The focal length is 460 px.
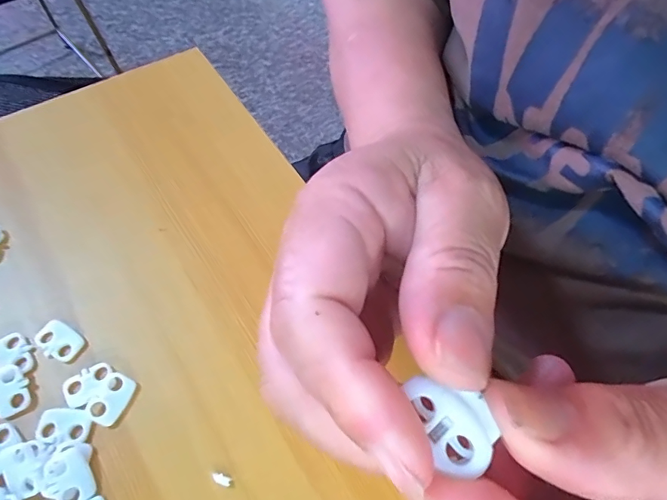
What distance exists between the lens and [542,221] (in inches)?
7.29

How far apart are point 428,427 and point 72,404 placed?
14.6 centimetres

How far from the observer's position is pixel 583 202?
0.583 ft

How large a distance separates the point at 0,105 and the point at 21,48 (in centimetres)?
69.2

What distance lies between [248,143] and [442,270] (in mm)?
177

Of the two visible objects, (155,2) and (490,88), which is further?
(155,2)

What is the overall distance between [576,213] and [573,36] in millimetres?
65

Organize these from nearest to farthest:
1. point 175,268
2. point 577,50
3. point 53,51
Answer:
point 577,50 < point 175,268 < point 53,51

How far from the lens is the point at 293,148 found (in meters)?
0.938

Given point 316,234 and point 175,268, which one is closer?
point 316,234

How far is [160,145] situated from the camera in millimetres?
247

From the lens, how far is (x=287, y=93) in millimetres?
1017

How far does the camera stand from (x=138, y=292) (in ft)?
0.671

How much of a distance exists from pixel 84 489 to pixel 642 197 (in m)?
0.214

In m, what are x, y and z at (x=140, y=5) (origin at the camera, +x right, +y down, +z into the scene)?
(-0.503, -0.638, 1.172)

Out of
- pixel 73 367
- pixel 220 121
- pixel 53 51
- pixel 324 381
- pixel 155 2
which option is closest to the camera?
pixel 324 381

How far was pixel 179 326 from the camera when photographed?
197 millimetres

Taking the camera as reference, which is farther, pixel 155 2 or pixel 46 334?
pixel 155 2

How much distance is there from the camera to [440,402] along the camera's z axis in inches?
3.73

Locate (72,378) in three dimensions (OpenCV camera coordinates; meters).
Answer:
(-0.102, 0.050, 0.181)

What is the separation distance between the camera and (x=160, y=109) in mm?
257

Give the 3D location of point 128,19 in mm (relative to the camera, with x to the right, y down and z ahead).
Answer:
(-521, -588, 1145)

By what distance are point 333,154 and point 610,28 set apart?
0.247 metres
